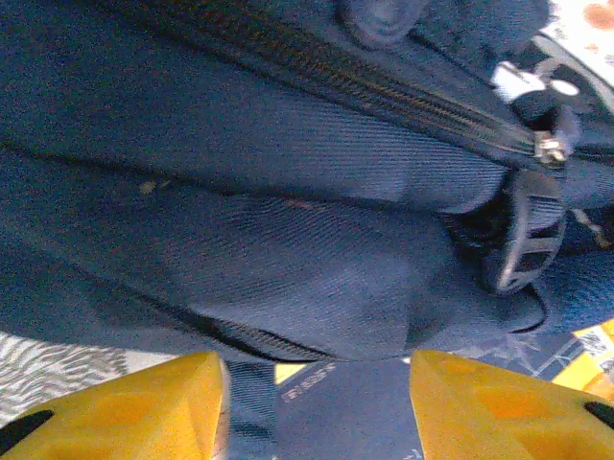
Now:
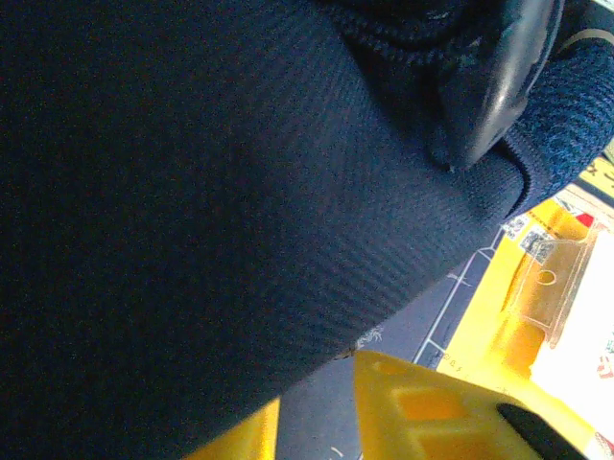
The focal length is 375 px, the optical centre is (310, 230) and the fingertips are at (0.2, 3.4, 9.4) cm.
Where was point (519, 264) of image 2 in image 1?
[593, 379]
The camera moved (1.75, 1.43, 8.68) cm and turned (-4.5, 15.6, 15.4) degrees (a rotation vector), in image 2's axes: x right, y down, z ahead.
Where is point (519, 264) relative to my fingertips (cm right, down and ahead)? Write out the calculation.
Same point in image 1: (593, 379)
Lens distortion: small
With the camera's turn undone = (593, 379) rotated by (4.5, -15.6, -15.4) degrees = (474, 273)
Disparity in x = 474 - 519 = -45 px
Pixels from centre = 474 - 310 = 164 px
Depth = (focal length * move right - pixels from centre * move ahead) / disparity = (375 * 1.75 - 164 * 8.68) / (-45) = (656.25 - 1423.52) / (-45) = -767.27 / (-45) = 17.1 cm
Right of the camera = (x - centre x) * depth / focal length = (519 - 310) * 17.1 / 375 = 9.5 cm
Down from the camera = (y - centre y) * depth / focal length = (264 - 230) * 17.1 / 375 = 1.6 cm
From the fingertips = (right, down, depth) - fingertips = (9.5, 1.6, 17.1) - (0.2, 3.4, 9.4) = (9.3, -1.8, 7.7) cm
Would the fingertips close on that exact spot? no
